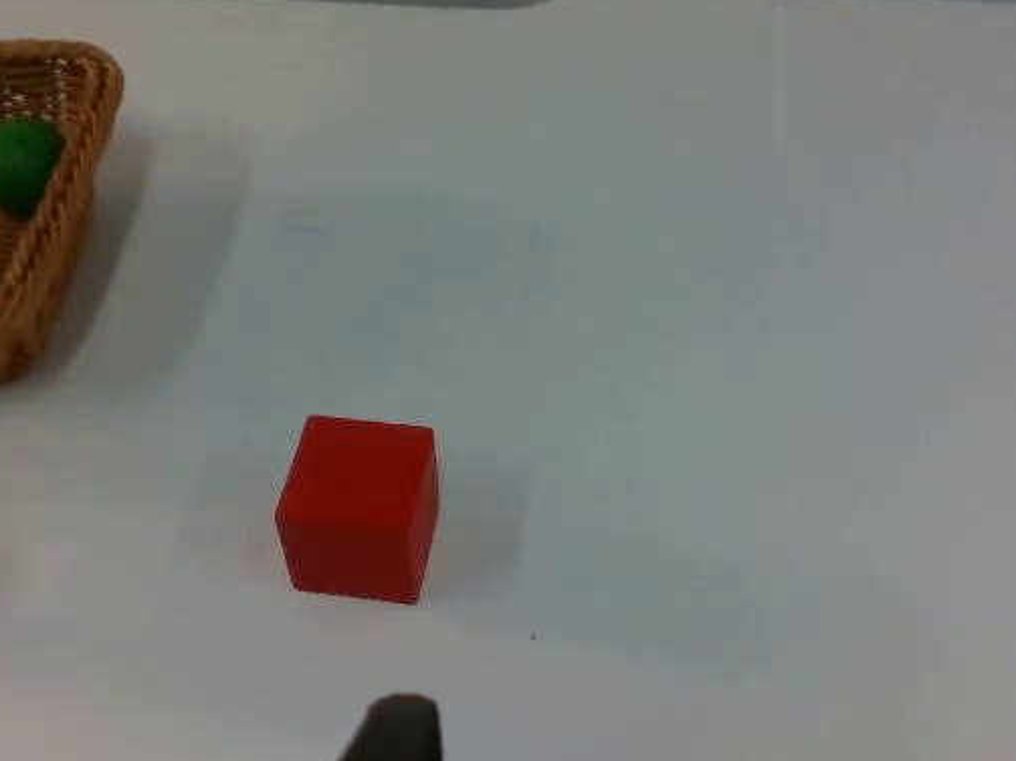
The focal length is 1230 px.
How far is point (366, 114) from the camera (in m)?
0.664
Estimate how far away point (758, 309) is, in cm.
55.8
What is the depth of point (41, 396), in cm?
52.9
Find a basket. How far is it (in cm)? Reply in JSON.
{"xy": [79, 172], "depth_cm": 52.6}
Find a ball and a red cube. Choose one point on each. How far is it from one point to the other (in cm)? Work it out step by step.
Ball: pixel (19, 160), depth: about 55.3 cm
Red cube: pixel (358, 507), depth: about 42.4 cm
Offset across the image: about 22.2 cm
Depth offset = 55.3 - 42.4 = 12.9 cm
Distance = sqrt(offset across the image^2 + depth offset^2) = sqrt(22.2^2 + 12.9^2) = 25.7 cm
